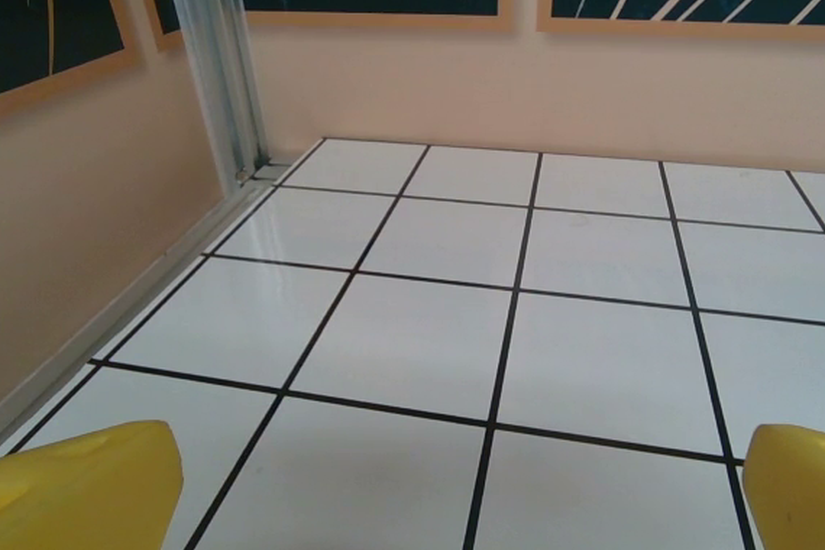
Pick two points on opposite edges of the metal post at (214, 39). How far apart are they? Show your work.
Physical span ≈ 5.2 cm
Endpoints: (185, 46), (246, 32)
Span in pixels = sqrt((246 - 185)^2 + (46 - 32)^2) = 63 px
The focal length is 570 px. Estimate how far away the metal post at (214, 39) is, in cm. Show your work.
Distance from the camera = focal length * physical span / span in pixels = 570 * 5.2 / 63 = 47.0 cm
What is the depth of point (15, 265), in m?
0.32
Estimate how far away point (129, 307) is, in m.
0.34
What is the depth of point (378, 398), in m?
0.27
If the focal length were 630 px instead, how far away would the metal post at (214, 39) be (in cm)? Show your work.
Distance from the camera = focal length * physical span / span in pixels = 630 * 5.2 / 63 = 52.0 cm
